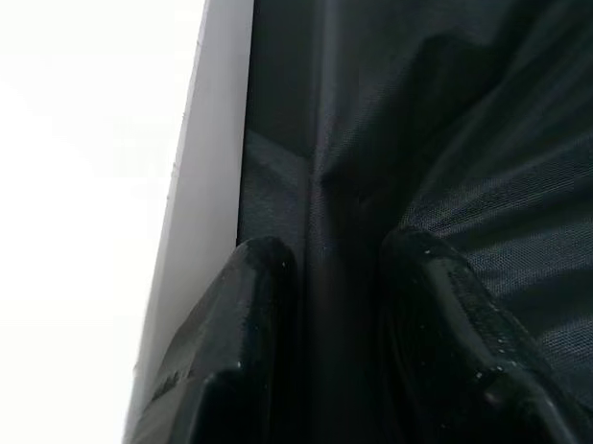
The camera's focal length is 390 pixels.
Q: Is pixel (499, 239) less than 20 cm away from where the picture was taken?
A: Yep.
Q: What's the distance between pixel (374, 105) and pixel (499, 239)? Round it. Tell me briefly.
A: roughly 5 cm
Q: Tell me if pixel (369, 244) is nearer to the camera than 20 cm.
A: Yep.
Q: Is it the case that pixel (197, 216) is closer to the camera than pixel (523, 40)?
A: Yep.
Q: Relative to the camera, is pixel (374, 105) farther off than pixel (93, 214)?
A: Yep.
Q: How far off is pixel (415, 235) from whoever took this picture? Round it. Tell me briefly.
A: Approximately 9 cm.
